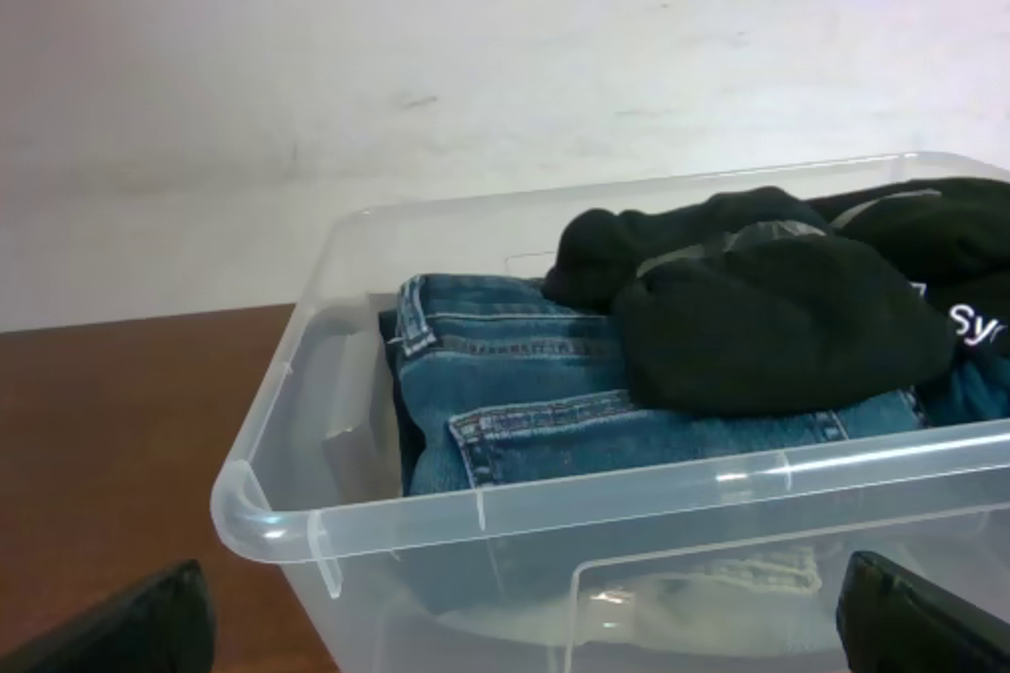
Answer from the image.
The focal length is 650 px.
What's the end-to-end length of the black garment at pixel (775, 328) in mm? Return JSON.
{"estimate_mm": 114}
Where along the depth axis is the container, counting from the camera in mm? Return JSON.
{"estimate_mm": 208}
